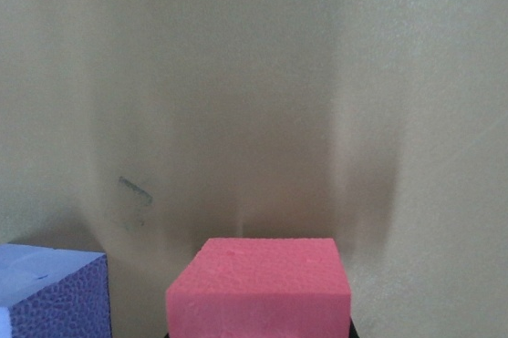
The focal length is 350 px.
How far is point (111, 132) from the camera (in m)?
0.173
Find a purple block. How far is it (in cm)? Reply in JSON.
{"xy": [52, 304], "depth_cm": 15.1}
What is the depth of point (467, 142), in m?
0.157
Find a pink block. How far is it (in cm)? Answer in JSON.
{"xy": [259, 307], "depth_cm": 10.9}
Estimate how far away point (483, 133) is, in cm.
15.6
